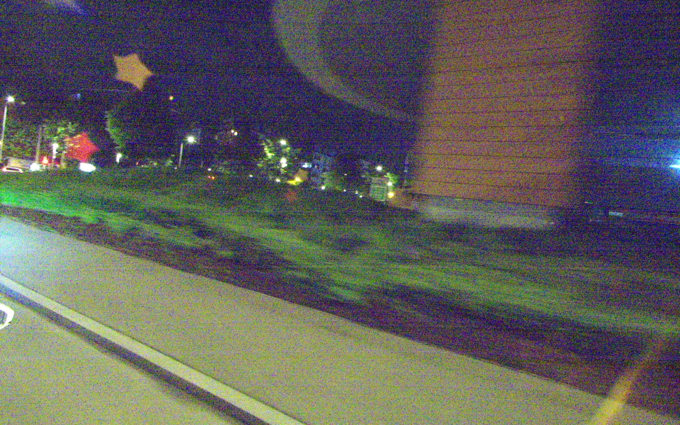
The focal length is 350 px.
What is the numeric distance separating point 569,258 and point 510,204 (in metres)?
2.01

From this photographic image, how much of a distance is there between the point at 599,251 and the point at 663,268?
0.87 m

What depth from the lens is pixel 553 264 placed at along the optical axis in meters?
5.74

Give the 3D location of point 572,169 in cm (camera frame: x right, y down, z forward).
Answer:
(438, -97, 664)

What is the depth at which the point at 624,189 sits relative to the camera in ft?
91.7

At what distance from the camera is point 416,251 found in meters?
6.27

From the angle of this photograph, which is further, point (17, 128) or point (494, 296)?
point (17, 128)

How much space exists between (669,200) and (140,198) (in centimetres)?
3494

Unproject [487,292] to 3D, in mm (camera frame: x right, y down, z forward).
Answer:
(1971, 909, 4719)

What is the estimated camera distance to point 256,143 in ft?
169

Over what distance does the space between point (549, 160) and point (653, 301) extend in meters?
3.37

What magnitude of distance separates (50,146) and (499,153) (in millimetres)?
76157

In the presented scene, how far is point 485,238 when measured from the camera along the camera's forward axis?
6427mm

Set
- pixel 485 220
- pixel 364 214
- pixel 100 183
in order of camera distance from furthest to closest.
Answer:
pixel 100 183 > pixel 364 214 > pixel 485 220

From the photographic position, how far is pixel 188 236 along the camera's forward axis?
8217 mm

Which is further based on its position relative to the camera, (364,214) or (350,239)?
(364,214)

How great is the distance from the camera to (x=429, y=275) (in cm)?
548

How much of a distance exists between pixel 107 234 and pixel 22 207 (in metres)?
6.14

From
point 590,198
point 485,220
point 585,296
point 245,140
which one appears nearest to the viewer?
point 585,296

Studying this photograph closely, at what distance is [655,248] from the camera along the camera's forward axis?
19.5 ft

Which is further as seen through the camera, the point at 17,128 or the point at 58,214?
the point at 17,128

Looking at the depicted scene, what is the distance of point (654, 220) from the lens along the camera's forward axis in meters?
26.9

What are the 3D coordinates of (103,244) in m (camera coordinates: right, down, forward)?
(-5.58, 0.51, 8.18)
